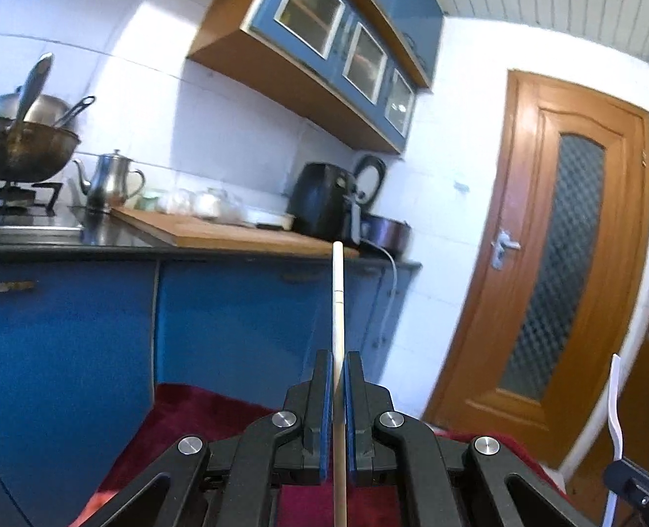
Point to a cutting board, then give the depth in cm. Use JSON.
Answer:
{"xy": [219, 234], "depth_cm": 53.1}

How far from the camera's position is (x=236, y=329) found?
1.948ft

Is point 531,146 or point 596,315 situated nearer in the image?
point 596,315

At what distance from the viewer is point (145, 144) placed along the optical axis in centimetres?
75.1

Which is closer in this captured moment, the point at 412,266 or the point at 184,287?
the point at 184,287

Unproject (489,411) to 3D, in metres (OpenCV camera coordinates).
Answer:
(0.787, 0.702, 1.175)

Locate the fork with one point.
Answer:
(614, 416)

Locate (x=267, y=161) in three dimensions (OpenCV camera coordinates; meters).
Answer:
(-0.232, -0.413, 1.170)

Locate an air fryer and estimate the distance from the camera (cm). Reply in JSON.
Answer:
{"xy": [323, 200], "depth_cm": 105.8}

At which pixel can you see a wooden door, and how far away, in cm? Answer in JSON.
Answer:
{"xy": [559, 263], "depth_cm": 105.2}

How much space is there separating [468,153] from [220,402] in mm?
1455

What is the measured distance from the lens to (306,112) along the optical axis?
1170mm

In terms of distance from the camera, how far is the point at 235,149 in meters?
1.032

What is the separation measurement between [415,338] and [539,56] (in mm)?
1712

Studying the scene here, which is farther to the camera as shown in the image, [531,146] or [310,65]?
[531,146]

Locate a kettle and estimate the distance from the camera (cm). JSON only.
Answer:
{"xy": [106, 179], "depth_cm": 61.2}

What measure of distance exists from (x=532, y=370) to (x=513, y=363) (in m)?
0.106

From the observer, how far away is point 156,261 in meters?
0.415

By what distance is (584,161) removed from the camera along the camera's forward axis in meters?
0.966

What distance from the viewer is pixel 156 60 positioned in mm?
667

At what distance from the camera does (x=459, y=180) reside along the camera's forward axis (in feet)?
4.369

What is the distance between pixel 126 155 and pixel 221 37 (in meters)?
0.426

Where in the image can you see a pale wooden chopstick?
(338, 307)
